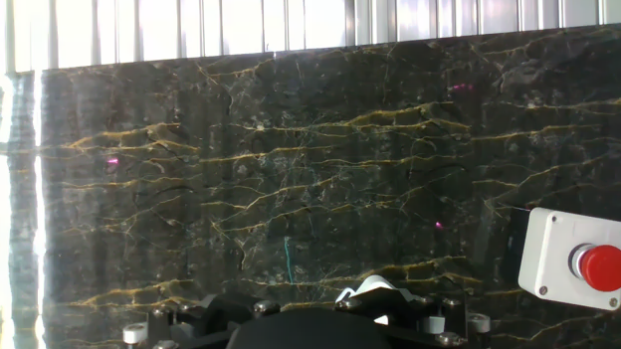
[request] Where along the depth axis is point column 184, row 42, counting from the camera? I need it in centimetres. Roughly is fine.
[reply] Depth: 43 centimetres.
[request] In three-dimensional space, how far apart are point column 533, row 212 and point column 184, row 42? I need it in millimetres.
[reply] About 350 millimetres.
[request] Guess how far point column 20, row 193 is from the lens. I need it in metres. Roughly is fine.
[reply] Roughly 0.42 metres from the viewpoint.
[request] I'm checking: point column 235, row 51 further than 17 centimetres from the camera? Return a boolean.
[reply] True
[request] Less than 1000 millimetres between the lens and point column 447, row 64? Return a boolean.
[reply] True
